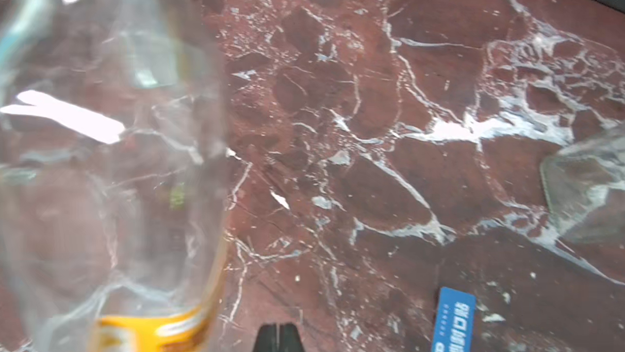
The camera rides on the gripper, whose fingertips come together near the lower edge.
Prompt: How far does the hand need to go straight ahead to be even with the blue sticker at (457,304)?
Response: 8cm.

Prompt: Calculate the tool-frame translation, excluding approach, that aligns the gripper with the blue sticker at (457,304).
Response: Right by 11cm, down by 9cm.

